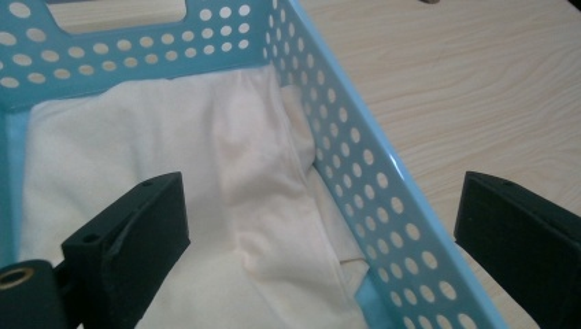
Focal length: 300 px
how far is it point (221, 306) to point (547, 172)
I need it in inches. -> roughly 12.4 inches
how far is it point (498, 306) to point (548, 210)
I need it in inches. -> roughly 7.6 inches
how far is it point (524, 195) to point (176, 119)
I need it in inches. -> roughly 6.6 inches
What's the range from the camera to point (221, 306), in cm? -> roughly 15.5 centimetres
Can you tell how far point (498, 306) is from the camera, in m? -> roughly 0.212 metres
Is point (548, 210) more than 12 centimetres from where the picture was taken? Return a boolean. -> false
